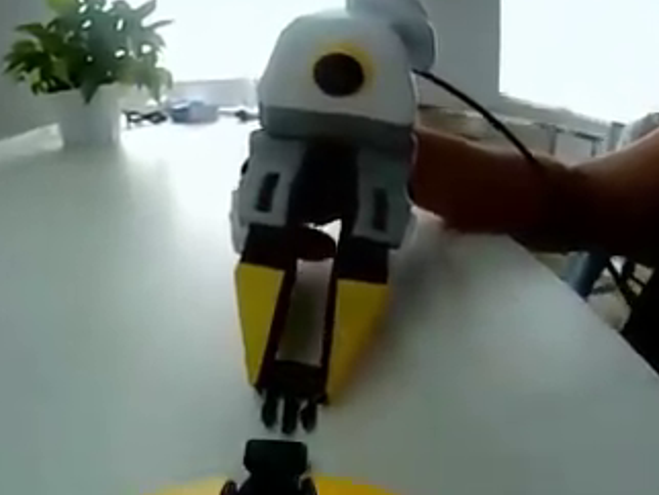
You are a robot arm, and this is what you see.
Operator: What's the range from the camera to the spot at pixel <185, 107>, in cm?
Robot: 117.3 cm.
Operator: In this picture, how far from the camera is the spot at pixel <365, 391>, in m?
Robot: 0.173 m.
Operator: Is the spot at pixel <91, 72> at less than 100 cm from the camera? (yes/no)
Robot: Yes.
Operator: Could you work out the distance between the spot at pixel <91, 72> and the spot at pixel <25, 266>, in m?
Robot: 0.591 m.
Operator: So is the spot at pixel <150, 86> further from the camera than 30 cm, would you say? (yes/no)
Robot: Yes.
